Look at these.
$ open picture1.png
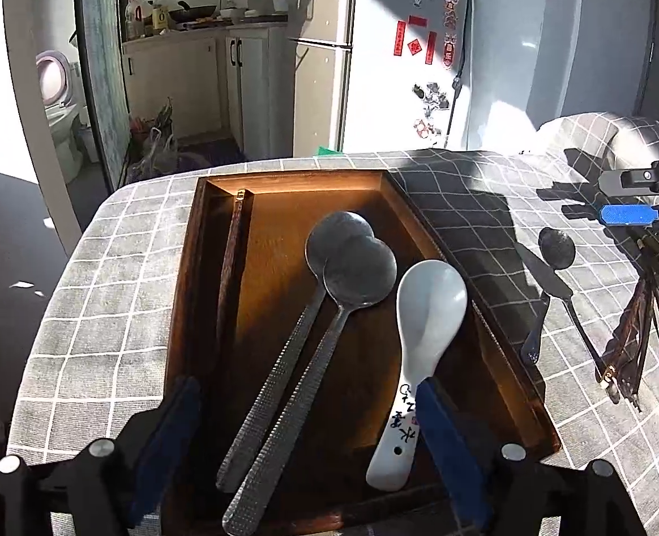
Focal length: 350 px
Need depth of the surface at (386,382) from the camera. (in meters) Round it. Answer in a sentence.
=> The estimated depth of the surface at (386,382) from the camera is 0.17 metres.
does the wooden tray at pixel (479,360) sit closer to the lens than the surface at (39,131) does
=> yes
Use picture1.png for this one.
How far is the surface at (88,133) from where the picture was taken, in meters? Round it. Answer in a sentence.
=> The distance from the camera to the surface at (88,133) is 1.63 metres.
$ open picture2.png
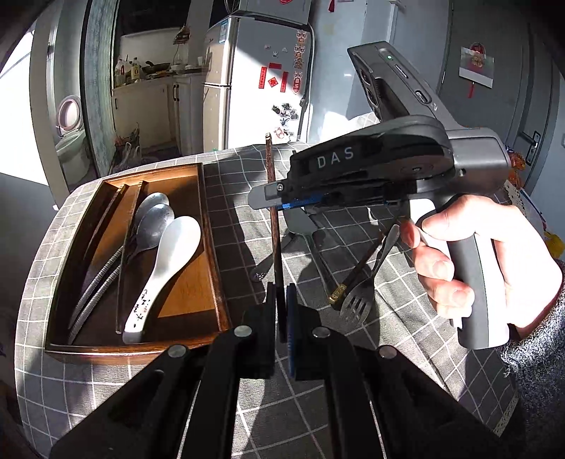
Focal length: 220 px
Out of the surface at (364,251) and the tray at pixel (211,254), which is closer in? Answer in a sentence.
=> Comparing how far the surface at (364,251) and the tray at pixel (211,254) are from the camera, the nearer is the tray at pixel (211,254).
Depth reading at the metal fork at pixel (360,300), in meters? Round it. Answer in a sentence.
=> The metal fork at pixel (360,300) is at a depth of 0.20 metres.
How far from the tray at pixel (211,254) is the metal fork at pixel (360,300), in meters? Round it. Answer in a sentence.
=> The real-world distance between the metal fork at pixel (360,300) and the tray at pixel (211,254) is approximately 0.15 metres.
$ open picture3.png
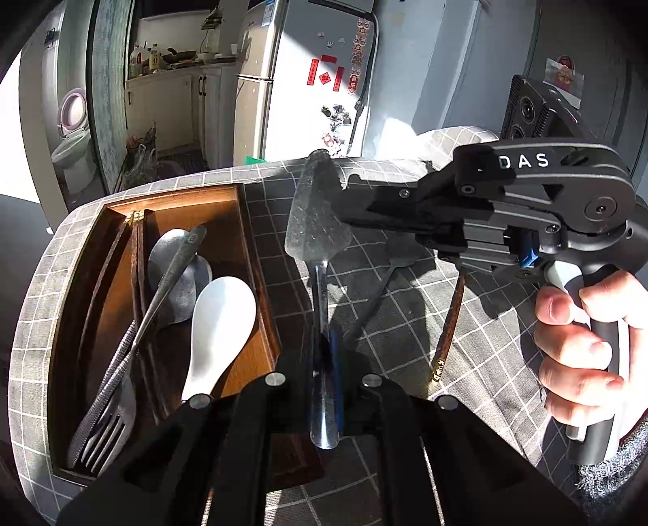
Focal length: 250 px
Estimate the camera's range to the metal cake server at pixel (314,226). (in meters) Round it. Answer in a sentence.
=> Along the camera's viewing axis, the metal cake server at pixel (314,226) is 0.12 metres out.
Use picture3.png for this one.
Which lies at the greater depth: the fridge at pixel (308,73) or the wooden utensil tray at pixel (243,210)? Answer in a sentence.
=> Checking the fridge at pixel (308,73) against the wooden utensil tray at pixel (243,210), the farther from the camera turns out to be the fridge.
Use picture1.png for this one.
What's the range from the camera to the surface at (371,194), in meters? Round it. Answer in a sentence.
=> The z-distance from the camera to the surface at (371,194) is 0.32 metres.
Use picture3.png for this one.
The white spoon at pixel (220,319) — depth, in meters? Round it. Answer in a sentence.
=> The white spoon at pixel (220,319) has a depth from the camera of 0.15 metres.
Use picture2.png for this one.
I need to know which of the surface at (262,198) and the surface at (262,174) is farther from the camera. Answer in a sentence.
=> Of the surface at (262,198) and the surface at (262,174), the camera is farther from the surface at (262,174).
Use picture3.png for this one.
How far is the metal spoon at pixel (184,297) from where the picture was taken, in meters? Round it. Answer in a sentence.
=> Relative to the camera, the metal spoon at pixel (184,297) sits at a depth of 0.15 metres.
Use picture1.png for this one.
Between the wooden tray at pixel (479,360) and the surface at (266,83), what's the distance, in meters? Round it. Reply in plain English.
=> Straight-line distance, the wooden tray at pixel (479,360) to the surface at (266,83): 1.23 metres.
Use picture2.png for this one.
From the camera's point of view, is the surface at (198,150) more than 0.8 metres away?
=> yes
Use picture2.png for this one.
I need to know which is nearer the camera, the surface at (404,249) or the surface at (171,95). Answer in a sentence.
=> Measured from the camera, the closer of the surface at (404,249) and the surface at (171,95) is the surface at (404,249).
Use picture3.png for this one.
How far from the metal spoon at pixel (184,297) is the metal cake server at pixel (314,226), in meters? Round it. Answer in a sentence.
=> The real-world distance between the metal cake server at pixel (314,226) and the metal spoon at pixel (184,297) is approximately 0.11 metres.
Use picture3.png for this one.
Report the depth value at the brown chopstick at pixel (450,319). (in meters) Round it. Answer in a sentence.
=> Measured from the camera, the brown chopstick at pixel (450,319) is 0.21 metres away.
